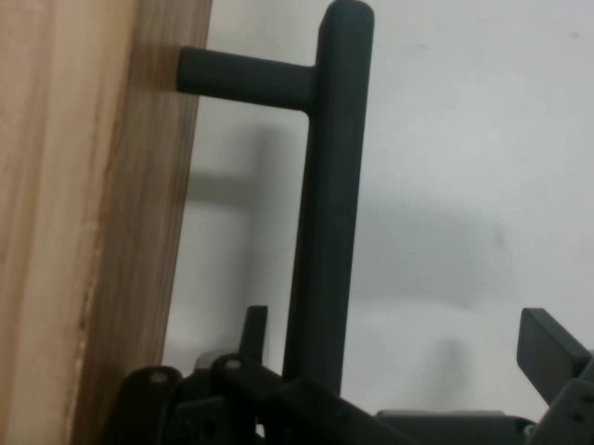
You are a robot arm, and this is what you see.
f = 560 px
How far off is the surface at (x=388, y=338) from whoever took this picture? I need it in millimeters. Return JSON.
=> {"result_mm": 230}
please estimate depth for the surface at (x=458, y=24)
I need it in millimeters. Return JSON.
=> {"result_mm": 247}
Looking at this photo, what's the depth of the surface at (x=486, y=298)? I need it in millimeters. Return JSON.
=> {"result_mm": 236}
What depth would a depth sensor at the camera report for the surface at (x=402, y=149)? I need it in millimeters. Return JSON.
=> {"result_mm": 239}
